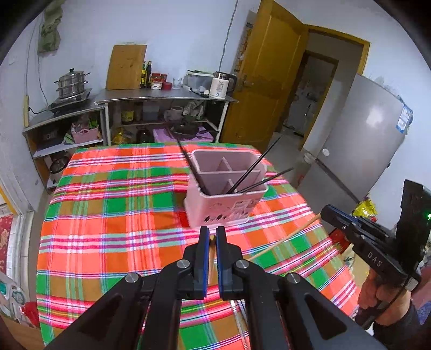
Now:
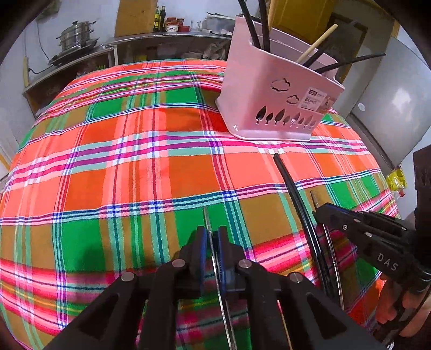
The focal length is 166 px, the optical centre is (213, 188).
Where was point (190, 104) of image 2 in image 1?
[167, 209]
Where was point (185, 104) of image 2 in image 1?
[165, 208]
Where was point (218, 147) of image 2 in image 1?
[183, 240]
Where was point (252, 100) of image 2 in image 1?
[200, 214]
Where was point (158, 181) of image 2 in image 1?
[154, 259]
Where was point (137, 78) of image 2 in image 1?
[131, 175]
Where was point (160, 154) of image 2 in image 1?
[154, 246]
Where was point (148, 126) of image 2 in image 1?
[145, 226]
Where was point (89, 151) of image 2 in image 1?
[113, 238]
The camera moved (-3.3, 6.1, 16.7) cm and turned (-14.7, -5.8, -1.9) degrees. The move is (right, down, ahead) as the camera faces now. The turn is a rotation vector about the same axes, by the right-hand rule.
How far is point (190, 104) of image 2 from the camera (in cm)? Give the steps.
Match in image 1: (167, 209)
Lens distortion: too large to triangulate
Depth by eye ≈ 20.2 cm
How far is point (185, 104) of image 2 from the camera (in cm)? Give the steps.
Match in image 1: (165, 208)
Lens distortion: too large to triangulate
Depth by eye ≈ 20.1 cm
